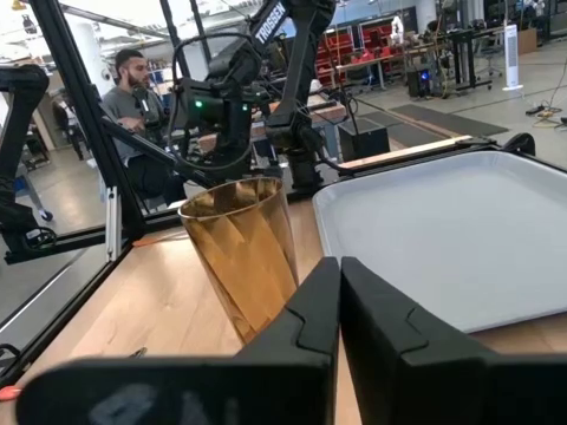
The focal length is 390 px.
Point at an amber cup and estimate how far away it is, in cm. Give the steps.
Location: (235, 220)
Endpoints: (208, 274), (291, 235)
Apparent span = √((291 - 208)² + (274 - 235)²) = 92 px
True span ≈ 7.2 cm
Depth = focal length × true span / apparent span = 390 × 7.2 / 92 = 30.5 cm
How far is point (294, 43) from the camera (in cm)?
72.2
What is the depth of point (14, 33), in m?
4.29
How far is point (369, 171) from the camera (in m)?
0.82
